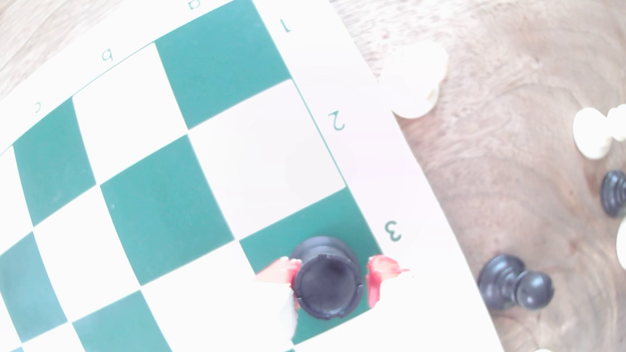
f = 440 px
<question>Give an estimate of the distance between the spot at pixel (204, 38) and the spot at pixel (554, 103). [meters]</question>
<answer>About 0.126 m, straight-line.</answer>
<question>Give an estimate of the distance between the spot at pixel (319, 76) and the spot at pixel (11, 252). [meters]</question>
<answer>About 0.138 m, straight-line.</answer>
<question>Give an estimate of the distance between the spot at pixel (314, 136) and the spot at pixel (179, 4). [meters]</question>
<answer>About 0.070 m, straight-line.</answer>
